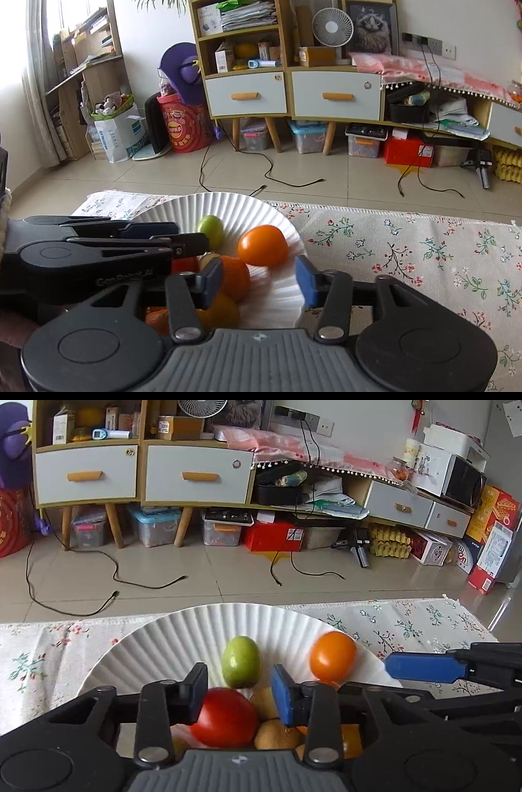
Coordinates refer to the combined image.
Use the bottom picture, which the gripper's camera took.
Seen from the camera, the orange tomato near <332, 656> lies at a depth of eighteen centimetres.
